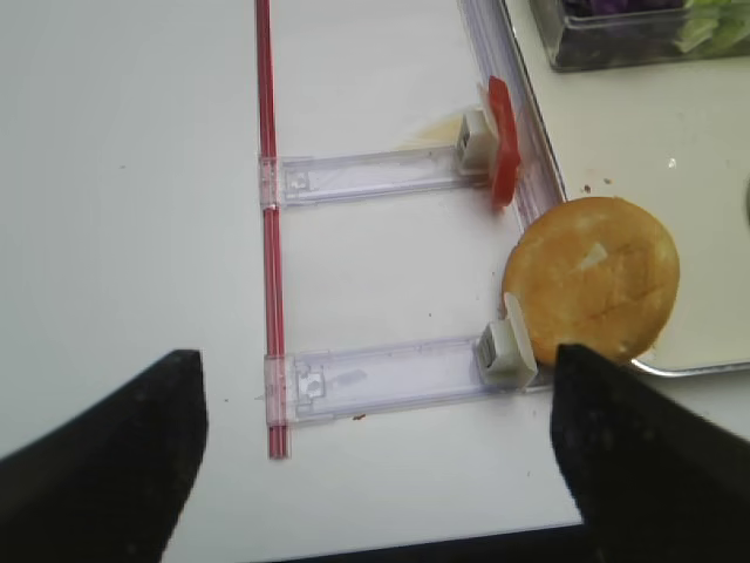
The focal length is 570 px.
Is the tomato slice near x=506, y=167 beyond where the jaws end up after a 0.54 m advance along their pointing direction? Nope
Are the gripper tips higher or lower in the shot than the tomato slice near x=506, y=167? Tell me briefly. In the shot, the gripper tips appear lower than the tomato slice near x=506, y=167.
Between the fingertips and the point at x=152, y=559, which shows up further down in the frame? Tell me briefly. The point at x=152, y=559 is further down in the frame.
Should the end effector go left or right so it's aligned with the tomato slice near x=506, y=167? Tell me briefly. From what I can see, right.
